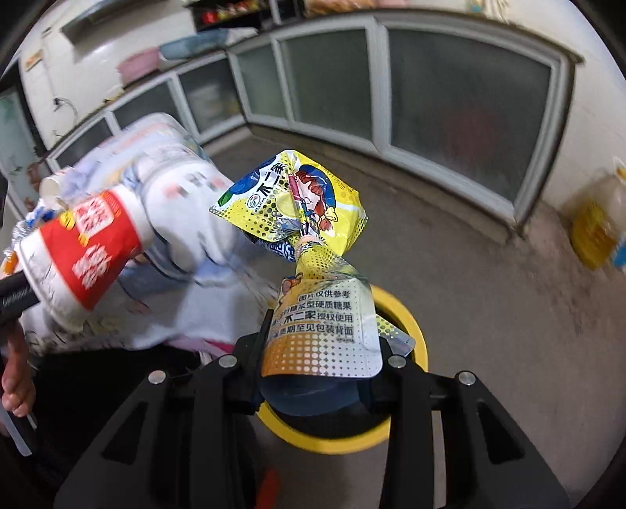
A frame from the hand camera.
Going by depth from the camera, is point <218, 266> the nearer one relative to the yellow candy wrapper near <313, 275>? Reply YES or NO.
NO.
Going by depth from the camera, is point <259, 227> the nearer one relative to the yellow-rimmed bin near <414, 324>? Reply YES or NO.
YES.
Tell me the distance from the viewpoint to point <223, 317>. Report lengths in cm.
About 28.0 cm.
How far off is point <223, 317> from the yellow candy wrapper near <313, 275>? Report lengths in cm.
About 21.3 cm.
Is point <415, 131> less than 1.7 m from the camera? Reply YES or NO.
YES.
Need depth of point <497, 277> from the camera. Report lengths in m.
About 0.627 m.
